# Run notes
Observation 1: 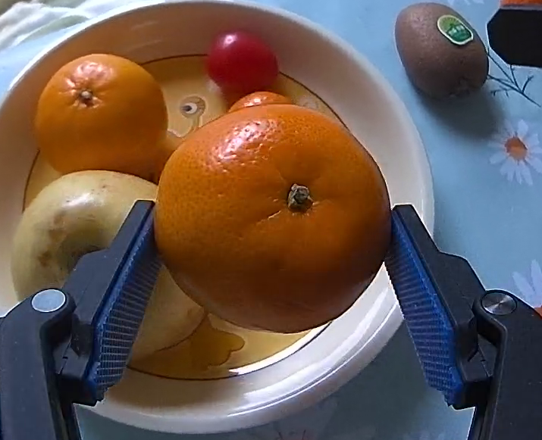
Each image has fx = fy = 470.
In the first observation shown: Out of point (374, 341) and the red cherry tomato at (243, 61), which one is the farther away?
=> the red cherry tomato at (243, 61)
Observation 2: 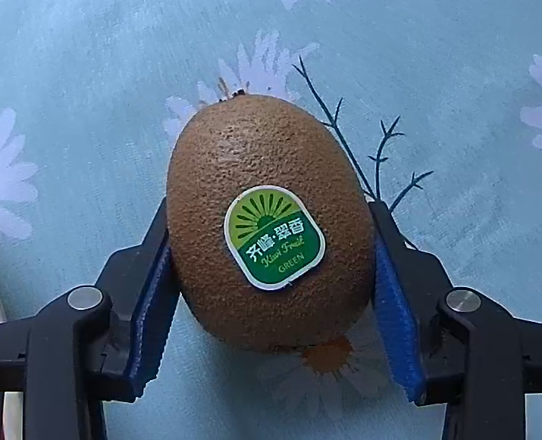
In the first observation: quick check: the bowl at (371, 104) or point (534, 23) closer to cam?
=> point (534, 23)
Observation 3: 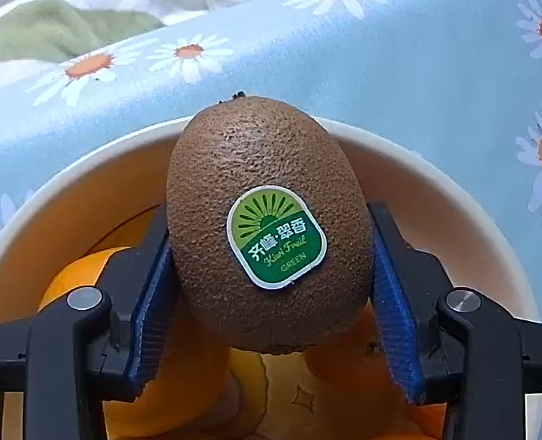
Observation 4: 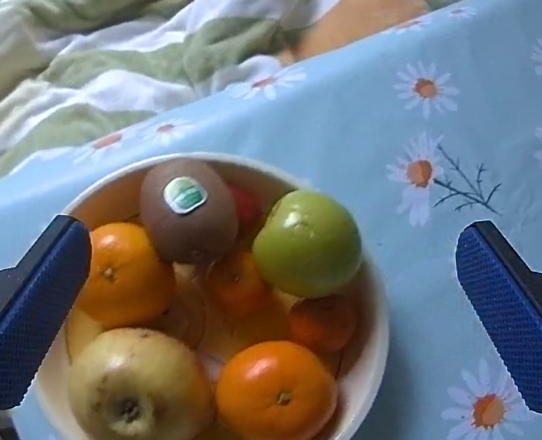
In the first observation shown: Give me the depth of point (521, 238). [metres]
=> 0.218 m
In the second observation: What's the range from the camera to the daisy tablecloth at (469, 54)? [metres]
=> 0.150 m
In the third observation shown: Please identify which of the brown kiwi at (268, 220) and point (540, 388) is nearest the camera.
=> point (540, 388)
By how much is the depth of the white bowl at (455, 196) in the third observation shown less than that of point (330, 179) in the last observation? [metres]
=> 0.158 m
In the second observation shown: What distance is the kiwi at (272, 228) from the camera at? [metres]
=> 0.095 m
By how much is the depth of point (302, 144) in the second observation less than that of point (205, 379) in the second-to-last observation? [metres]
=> 0.026 m
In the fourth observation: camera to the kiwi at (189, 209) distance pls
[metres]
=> 0.231 m
